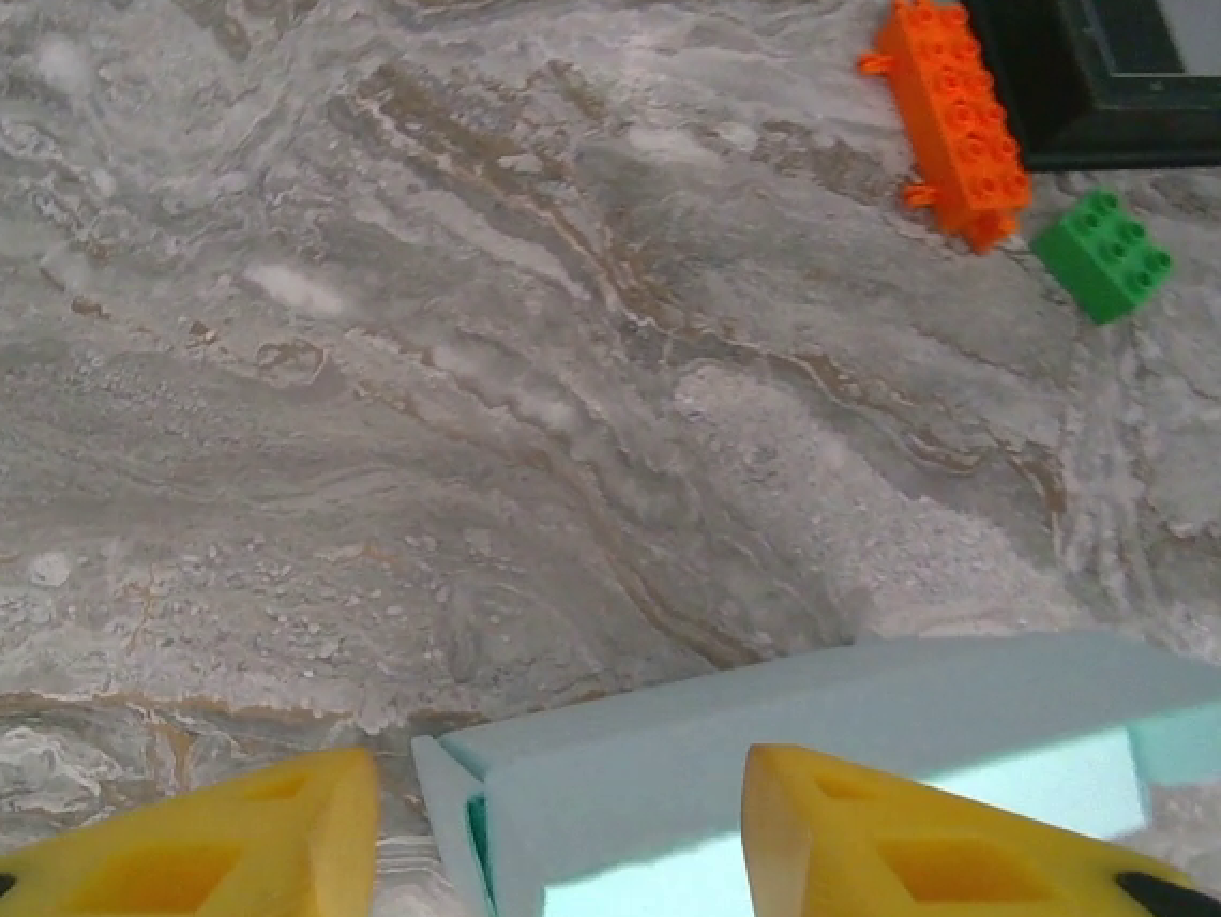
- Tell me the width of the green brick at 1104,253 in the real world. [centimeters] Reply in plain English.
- The width across the green brick at 1104,253 works out to 4.8 cm.
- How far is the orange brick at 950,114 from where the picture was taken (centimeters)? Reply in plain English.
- In this image, the depth of the orange brick at 950,114 is roughly 34.1 cm.
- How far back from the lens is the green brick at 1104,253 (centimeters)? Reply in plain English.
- Seen from the camera, the green brick at 1104,253 lies at a depth of 34.2 cm.
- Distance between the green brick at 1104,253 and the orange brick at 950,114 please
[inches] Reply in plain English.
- distance from the green brick at 1104,253 to the orange brick at 950,114 is roughly 3.4 in
